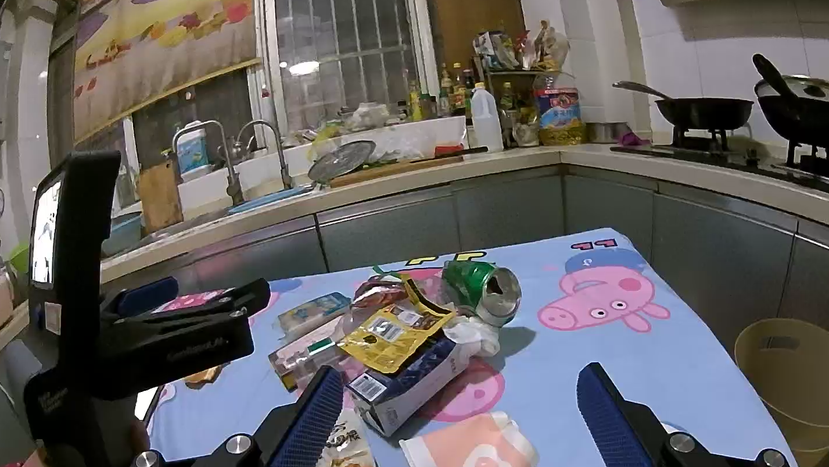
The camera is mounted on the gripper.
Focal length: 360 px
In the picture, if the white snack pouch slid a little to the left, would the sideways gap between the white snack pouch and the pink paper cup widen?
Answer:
yes
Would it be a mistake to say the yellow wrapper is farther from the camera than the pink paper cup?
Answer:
no
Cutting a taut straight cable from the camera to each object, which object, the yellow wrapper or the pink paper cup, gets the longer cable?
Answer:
the yellow wrapper
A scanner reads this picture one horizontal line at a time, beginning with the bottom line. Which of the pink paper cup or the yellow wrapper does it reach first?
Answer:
the pink paper cup
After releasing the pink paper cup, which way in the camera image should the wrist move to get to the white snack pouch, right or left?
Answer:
left
